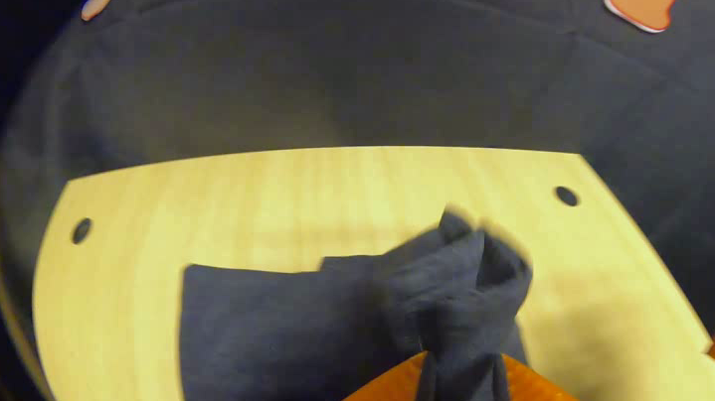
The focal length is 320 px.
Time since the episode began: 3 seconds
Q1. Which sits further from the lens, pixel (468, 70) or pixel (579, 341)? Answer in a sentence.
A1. Of pixel (579, 341) and pixel (468, 70), the more distant from the viewpoint is pixel (468, 70).

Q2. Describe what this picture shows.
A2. An orange gripper is at a bunched-up piece of dark cloth lying on a light wooden surface with two dark holes, with more dark material around it.

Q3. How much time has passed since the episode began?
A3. 3 seconds have passed since the episode began.

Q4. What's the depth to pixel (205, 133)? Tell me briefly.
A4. The z-distance from the camera to pixel (205, 133) is 0.500 metres.

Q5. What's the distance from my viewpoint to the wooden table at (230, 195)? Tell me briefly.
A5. The depth of the wooden table at (230, 195) is 0.484 metres.

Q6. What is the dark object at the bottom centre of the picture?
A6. A piece of dark fabric

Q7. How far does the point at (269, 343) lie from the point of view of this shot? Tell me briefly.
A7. The point at (269, 343) is at a depth of 0.291 metres.

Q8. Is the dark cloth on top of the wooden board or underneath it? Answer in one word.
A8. On

